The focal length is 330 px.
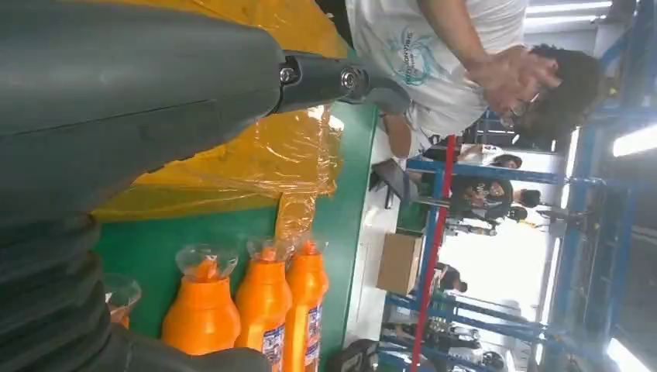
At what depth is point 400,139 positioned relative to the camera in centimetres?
109.8
